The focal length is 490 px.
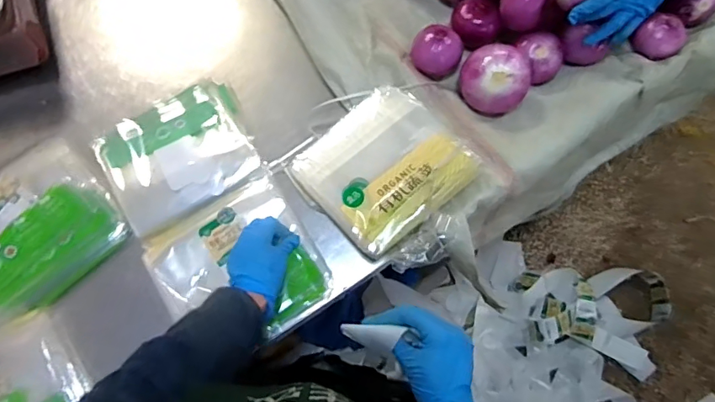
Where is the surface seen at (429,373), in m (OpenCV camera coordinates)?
(0.073, 0.176, 0.497)

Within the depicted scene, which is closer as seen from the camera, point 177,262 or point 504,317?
point 177,262

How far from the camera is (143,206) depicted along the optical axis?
2.376ft

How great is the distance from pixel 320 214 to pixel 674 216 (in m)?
1.593

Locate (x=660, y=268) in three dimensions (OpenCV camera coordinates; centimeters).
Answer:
(100.5, 22.4, 162.5)

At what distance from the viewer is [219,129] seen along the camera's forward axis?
76.6cm

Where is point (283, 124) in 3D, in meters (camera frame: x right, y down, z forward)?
(-0.119, -0.122, 0.783)

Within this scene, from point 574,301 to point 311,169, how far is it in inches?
44.66

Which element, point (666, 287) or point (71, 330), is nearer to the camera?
point (71, 330)

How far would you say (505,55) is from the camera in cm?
72.0

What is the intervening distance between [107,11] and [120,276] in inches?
19.55

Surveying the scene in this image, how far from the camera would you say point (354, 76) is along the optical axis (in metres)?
0.783

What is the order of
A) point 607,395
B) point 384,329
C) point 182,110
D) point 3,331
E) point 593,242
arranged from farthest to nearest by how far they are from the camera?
point 593,242 → point 607,395 → point 182,110 → point 3,331 → point 384,329

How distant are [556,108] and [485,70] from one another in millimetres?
145

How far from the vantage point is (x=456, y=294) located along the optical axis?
1.571 metres

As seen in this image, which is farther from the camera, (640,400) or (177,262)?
(640,400)

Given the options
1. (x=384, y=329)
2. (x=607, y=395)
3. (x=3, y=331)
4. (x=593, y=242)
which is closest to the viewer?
(x=384, y=329)

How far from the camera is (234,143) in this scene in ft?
2.495

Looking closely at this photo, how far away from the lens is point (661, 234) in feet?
5.452

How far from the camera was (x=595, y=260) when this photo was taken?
166.0 cm

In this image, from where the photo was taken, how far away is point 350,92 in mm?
778

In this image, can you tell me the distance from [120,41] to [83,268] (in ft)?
1.334

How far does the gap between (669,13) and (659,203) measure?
119.9 cm
